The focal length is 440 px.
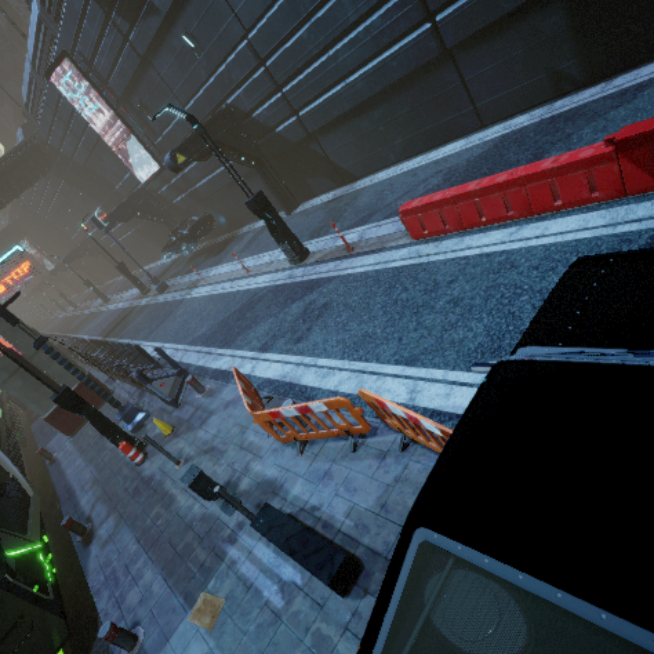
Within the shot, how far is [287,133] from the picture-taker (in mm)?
17307

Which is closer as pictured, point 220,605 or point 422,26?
point 220,605

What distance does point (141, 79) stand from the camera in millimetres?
20217

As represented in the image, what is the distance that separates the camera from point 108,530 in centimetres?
905

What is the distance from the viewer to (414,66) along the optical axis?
1281 centimetres

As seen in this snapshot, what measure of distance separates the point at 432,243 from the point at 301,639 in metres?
7.93

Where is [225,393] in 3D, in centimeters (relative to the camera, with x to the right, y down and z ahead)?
(-250, 166, 1057)

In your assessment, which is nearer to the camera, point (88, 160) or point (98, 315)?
point (88, 160)

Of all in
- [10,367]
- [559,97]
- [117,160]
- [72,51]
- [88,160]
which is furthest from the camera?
[88,160]

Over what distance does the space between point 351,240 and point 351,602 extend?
32.9 ft

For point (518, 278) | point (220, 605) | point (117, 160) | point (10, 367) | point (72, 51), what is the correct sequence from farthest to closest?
point (117, 160) > point (72, 51) > point (10, 367) > point (518, 278) > point (220, 605)

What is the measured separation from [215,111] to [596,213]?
1632cm

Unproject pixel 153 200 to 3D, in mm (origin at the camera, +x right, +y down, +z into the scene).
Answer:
(-10988, -7881, 27687)

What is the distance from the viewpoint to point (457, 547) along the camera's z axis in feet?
7.13

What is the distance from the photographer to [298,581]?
5389 mm

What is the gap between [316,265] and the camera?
13365mm

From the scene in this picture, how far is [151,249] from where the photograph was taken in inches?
1409

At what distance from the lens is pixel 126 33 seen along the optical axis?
18257 millimetres

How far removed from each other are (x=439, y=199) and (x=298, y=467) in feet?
19.9

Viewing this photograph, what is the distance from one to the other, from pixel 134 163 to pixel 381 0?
18041mm

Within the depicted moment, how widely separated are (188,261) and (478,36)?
20.3 meters

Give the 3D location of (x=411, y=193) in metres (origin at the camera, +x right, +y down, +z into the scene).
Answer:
(2.34, -3.70, 12.90)

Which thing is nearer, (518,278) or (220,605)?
(220,605)
